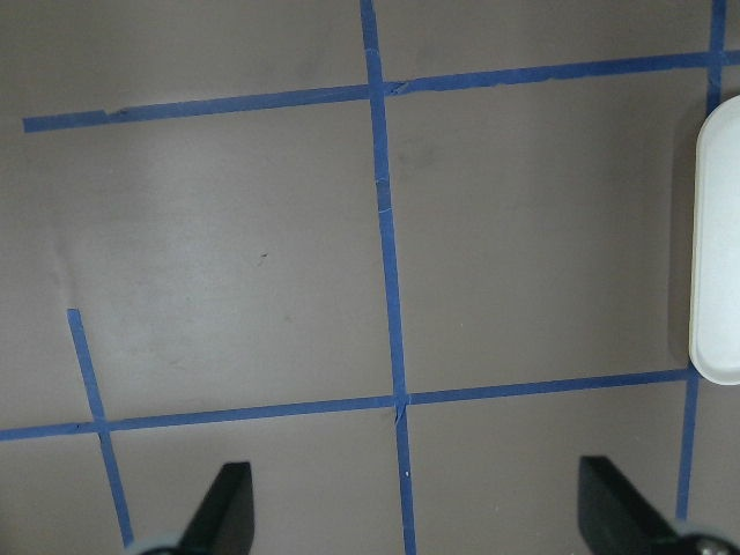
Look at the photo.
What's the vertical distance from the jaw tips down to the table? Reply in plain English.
The drop is 255 mm.
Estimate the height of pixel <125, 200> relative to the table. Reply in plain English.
Its height is 0 mm.
